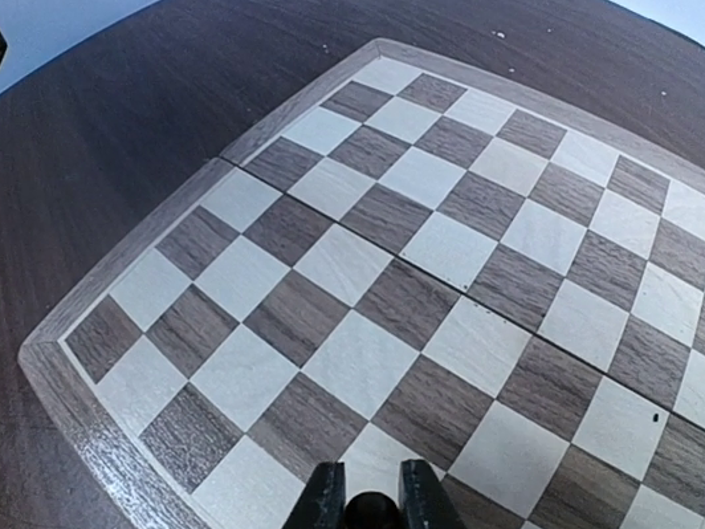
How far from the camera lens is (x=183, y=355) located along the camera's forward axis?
16.1cm

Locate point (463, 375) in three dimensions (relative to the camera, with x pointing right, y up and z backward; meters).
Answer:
(0.038, -0.038, -0.148)

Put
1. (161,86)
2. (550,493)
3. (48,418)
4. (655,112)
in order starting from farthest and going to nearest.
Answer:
(161,86) > (655,112) > (48,418) > (550,493)

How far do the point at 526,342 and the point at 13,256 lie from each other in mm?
294

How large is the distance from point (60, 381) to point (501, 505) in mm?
175

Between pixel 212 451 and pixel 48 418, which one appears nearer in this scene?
pixel 212 451

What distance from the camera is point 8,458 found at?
0.533ft

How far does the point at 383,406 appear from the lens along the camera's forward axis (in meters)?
0.14

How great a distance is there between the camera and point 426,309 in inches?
6.41

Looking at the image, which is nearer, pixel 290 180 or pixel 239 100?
pixel 290 180

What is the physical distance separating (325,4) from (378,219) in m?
0.29

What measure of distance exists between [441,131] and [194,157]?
0.495ft

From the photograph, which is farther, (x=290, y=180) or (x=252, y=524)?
(x=290, y=180)

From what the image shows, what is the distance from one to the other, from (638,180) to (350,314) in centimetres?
15.5

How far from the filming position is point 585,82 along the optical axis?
27.4 centimetres

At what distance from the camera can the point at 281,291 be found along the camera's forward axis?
0.17 metres

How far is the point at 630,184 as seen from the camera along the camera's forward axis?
187 millimetres

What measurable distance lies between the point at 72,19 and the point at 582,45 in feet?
1.75

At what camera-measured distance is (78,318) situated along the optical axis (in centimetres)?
17.5

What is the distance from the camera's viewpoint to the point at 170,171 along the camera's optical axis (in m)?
0.26

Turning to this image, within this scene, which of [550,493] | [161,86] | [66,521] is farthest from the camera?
[161,86]

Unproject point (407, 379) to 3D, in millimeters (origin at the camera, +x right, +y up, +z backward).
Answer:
(19, -39, -149)

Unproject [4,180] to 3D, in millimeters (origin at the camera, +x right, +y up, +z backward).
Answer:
(-278, 62, -280)
